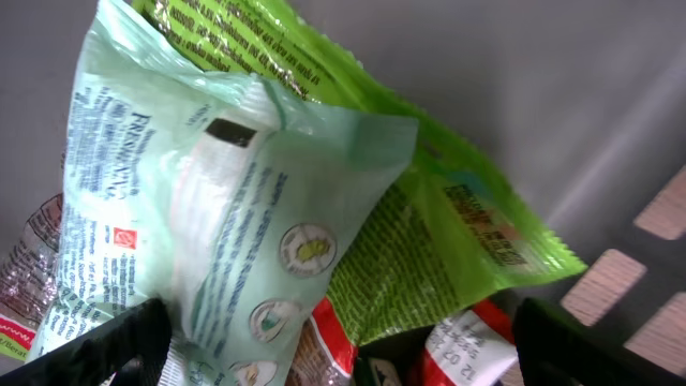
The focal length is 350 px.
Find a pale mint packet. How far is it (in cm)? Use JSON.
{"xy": [229, 177], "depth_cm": 8.2}
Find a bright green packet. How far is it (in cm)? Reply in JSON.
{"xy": [467, 213], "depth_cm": 11.0}
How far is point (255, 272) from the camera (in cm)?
8.6
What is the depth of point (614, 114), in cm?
11.5
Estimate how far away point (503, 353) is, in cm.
12.0
